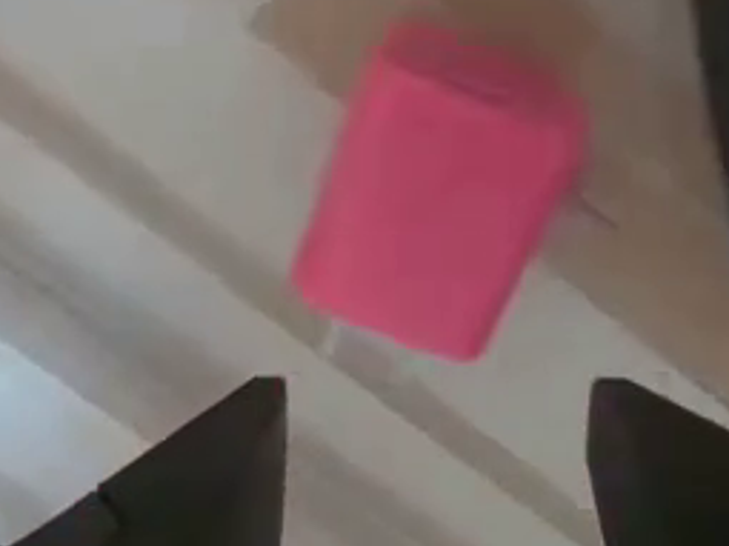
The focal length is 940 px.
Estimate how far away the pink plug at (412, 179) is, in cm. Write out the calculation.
Actual span ~ 3.2 cm
Edges: (333, 151), (548, 228)
Apparent span = sqrt((548 - 333)**2 + (228 - 151)**2) = 228 px
Distance from the camera = focal length * actual span / apparent span = 940 * 3.2 / 228 = 13.2 cm
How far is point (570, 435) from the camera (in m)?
0.182
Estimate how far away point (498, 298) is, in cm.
13.6
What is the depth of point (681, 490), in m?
0.082
